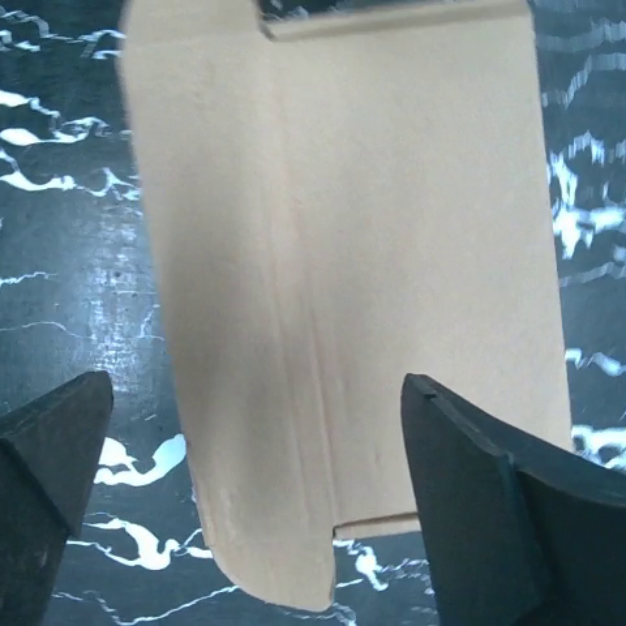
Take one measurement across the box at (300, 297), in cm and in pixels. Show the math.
True span ≈ 13.8 cm
Edges: (162, 311), (555, 272)
Span in pixels = √((555 - 162)² + (311 - 272)²) = 395 px
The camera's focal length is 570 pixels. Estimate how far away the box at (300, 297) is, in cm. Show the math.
Depth = focal length × true span / span in pixels = 570 × 13.8 / 395 = 19.9 cm
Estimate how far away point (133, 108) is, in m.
0.186
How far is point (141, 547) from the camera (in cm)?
25.5
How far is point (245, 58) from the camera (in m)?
0.186
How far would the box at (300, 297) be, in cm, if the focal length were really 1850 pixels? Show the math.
Depth = focal length × true span / span in pixels = 1850 × 13.8 / 395 = 64.6 cm
